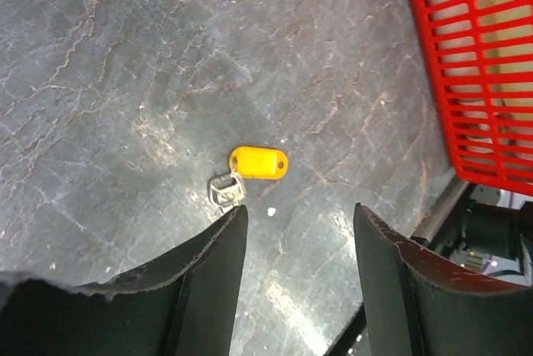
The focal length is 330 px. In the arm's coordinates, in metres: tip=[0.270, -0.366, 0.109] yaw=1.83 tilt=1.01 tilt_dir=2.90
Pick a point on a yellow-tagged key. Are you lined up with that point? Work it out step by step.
Yellow-tagged key: at (256, 163)
Spot straight below the gripper: (215, 195)
Error right in the image ≈ 0.030 m
Error up in the image ≈ 0.022 m
Image right, in the arm's axes = (cos(yaw), sin(yaw)) = (cos(1.83), sin(1.83)) = (-0.256, 0.967)
Image up, in the arm's axes = (-sin(yaw), cos(yaw)) = (-0.967, -0.256)
Move = error right · image right + error up · image up = 0.030 · (-0.256, 0.967) + 0.022 · (-0.967, -0.256) = (-0.029, 0.023) m
Goal = tip + move = (0.270, -0.366) + (-0.029, 0.023) = (0.241, -0.343) m
Distance to move = √((-0.029)² + 0.023²) = 0.037 m
Lined up (within 0.02 m)? 0.037 ≥ 0.02, so no
